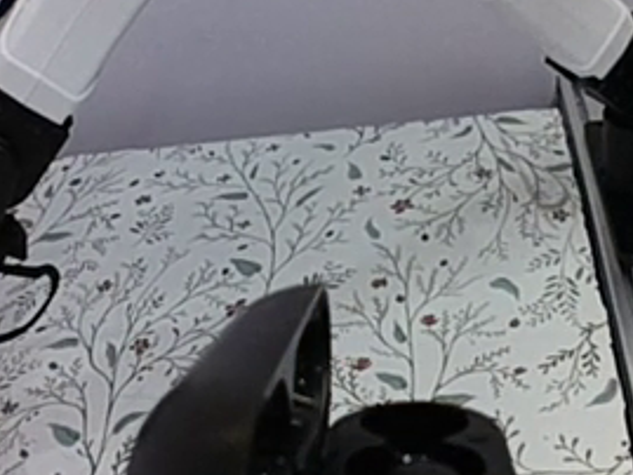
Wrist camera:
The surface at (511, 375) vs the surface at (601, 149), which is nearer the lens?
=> the surface at (511, 375)
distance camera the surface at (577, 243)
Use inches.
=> 22.1 inches
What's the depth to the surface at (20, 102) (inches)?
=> 14.9 inches
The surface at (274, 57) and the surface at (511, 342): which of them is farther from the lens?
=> the surface at (274, 57)
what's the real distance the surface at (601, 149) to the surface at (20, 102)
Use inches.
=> 18.2 inches
